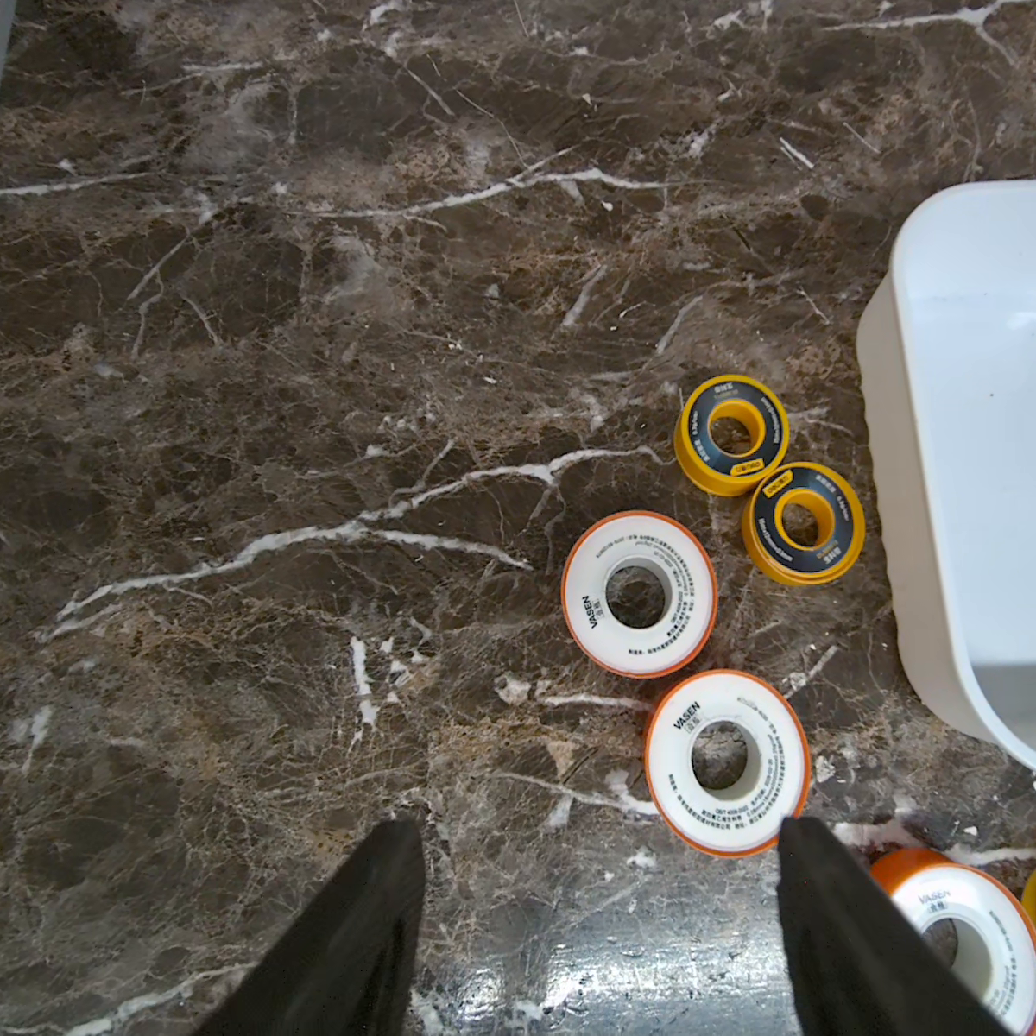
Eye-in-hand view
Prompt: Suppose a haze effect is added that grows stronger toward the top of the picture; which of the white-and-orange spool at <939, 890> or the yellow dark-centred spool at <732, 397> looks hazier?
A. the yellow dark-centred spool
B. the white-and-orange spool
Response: A.

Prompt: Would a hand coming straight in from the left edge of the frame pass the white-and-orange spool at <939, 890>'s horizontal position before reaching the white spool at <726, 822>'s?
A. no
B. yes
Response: A.

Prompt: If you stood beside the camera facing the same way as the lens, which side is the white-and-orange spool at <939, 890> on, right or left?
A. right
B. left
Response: A.

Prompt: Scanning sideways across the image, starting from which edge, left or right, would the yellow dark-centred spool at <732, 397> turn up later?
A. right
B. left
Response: B.

